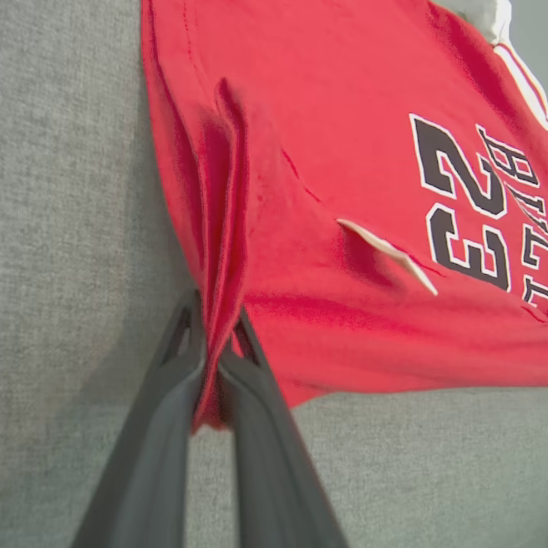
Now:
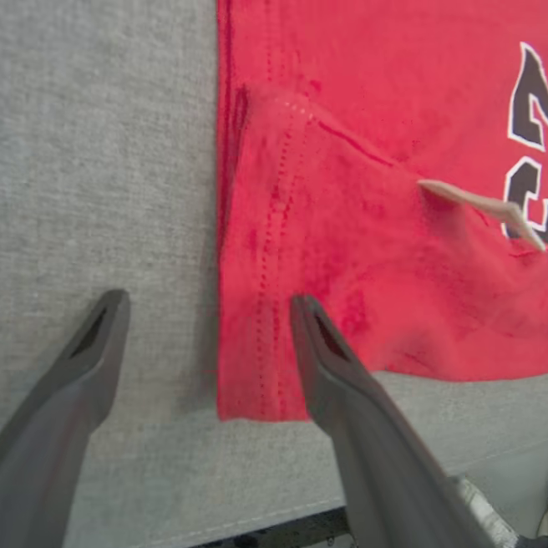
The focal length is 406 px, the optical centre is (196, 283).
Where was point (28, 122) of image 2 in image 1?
[39, 333]
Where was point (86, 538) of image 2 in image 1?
out of view
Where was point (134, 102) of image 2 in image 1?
[129, 301]
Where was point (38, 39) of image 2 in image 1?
[47, 262]
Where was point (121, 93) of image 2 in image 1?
[118, 296]
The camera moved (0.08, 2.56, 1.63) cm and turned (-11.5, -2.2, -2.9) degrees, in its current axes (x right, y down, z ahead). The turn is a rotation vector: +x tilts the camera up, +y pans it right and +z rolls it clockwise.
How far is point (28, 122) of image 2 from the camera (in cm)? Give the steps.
In image 1: (39, 333)
Lens distortion: small
Without the rotation = (39, 333) rotated by (11.5, 2.2, 2.9) degrees = (57, 244)
Shift in y = 244 - 122 = 122 px
Pixels from centre = 244 - 283 = -39 px
Depth = (focal length * move down - pixels from centre * move ahead) / shift = (406 * 2.56 - (-39) * 1.63) / 122 = (1039.36 - (-63.57)) / 122 = 1102.93 / 122 = 9.0 cm
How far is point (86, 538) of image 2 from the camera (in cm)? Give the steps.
In image 1: out of view, so can't triangulate
Depth ~ 11.0 cm
